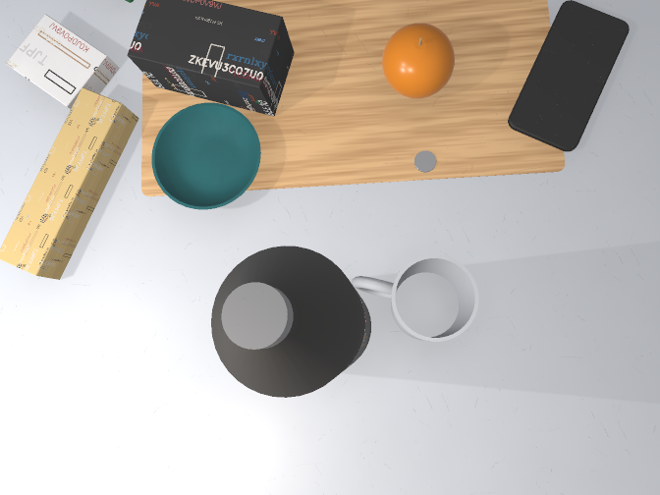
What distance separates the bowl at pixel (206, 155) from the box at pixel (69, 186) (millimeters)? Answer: 135 mm
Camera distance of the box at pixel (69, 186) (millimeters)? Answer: 568 mm
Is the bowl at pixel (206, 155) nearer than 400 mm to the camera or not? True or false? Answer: false
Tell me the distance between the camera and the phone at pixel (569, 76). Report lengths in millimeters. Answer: 569 mm
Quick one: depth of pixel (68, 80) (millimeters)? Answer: 599 mm
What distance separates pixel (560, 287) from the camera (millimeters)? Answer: 547 mm
